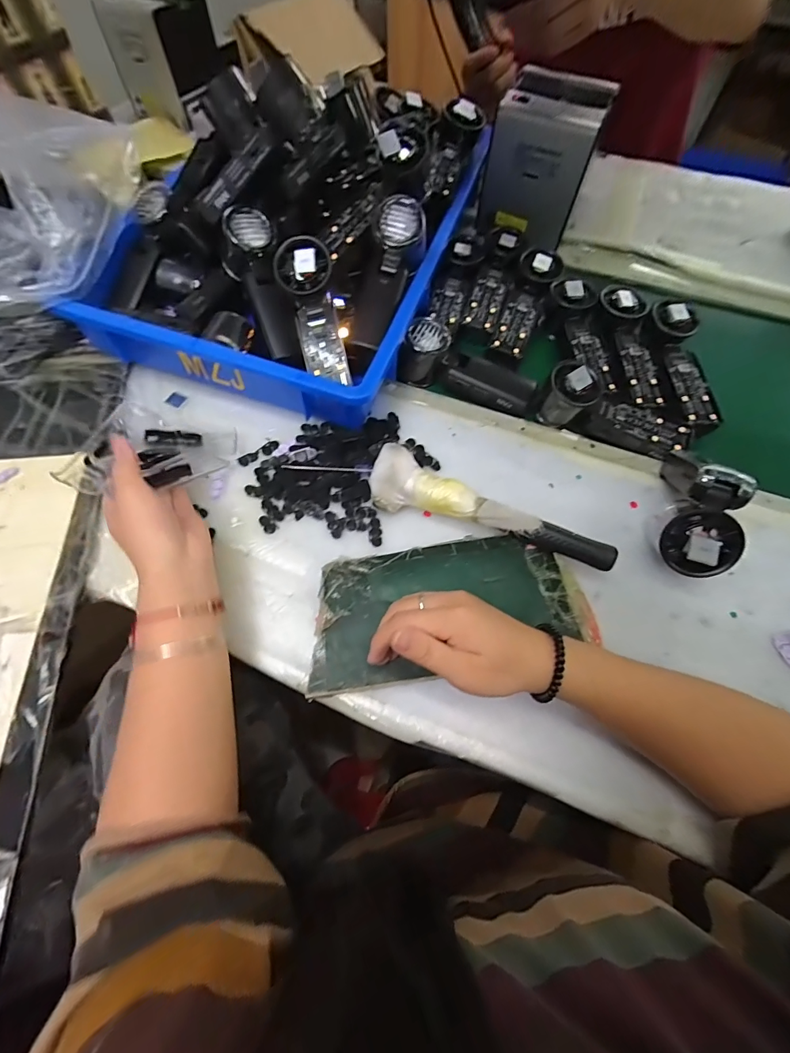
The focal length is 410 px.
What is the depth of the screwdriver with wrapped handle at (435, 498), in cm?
38.9
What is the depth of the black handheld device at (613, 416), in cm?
43.6
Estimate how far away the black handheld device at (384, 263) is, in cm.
44.0
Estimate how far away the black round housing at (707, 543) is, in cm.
33.5
